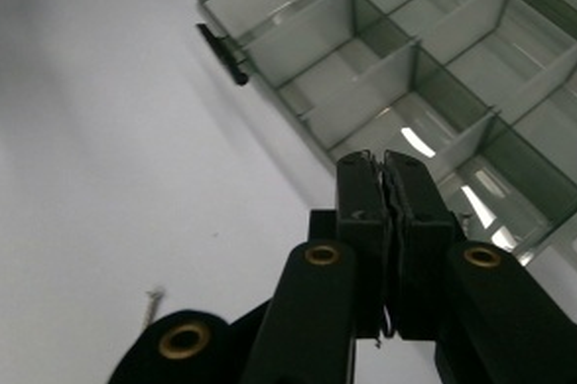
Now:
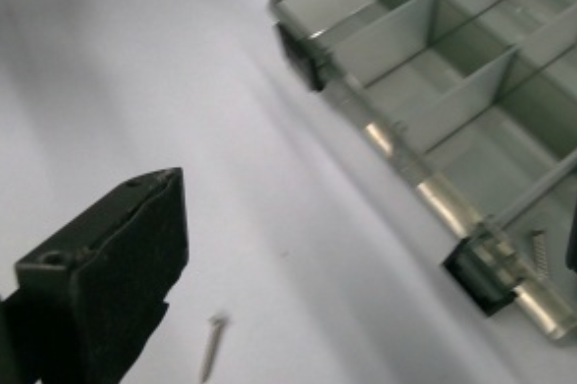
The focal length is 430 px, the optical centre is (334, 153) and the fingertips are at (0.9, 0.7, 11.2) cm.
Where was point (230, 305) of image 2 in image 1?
[166, 280]
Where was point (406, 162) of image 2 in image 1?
[317, 149]
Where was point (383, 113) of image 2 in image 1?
[295, 104]
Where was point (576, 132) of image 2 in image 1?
[472, 117]
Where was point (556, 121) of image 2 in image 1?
[458, 106]
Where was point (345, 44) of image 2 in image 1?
[259, 41]
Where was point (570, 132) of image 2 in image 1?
[469, 117]
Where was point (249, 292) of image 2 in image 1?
[182, 269]
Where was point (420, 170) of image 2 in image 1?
[327, 156]
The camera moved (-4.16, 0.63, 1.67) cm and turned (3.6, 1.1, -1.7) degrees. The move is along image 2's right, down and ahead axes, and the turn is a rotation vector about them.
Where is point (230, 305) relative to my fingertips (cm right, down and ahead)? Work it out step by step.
In image 1: (166, 280)
Lens distortion: small
Corrected for the turn = (166, 280) rotated by (-3.6, -1.1, 1.7) degrees = (149, 306)
Disparity in x = 149 - 230 = -81 px
Pixels from centre = 149 - 334 = -185 px
Depth = (focal length * move right - pixels from centre * move ahead) / disparity = (430 * (-4.16) - (-185) * 1.67) / (-81) = (-1788.8 - (-308.95)) / (-81) = -1479.85 / (-81) = 18.3 cm
Right of the camera = (x - centre x) * depth / focal length = (230 - 334) * 18.3 / 430 = -4.4 cm
Down from the camera = (y - centre y) * depth / focal length = (305 - 153) * 18.3 / 430 = 6.5 cm
From the fingertips = (right, down, depth) - fingertips = (-4.4, 6.5, 18.3) - (0.9, 0.7, 11.2) = (-5.3, 5.8, 7.1) cm
Between the fingers? no
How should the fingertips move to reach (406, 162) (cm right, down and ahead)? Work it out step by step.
In image 1: (317, 149)
Lens distortion: small
Corrected for the turn = (317, 149) rotated by (-3.6, -1.1, 1.7) degrees = (308, 175)
Disparity in x = 308 - 406 = -98 px
Pixels from centre = 308 - 334 = -26 px
Depth = (focal length * move right - pixels from centre * move ahead) / disparity = (430 * (-4.16) - (-26) * 1.67) / (-98) = (-1788.8 - (-43.42)) / (-98) = -1745.38 / (-98) = 17.8 cm
Right of the camera = (x - centre x) * depth / focal length = (406 - 334) * 17.8 / 430 = 3.0 cm
Down from the camera = (y - centre y) * depth / focal length = (162 - 153) * 17.8 / 430 = 0.4 cm
From the fingertips = (right, down, depth) - fingertips = (3.0, 0.4, 17.8) - (0.9, 0.7, 11.2) = (2.1, -0.3, 6.6) cm
Between the fingers? no
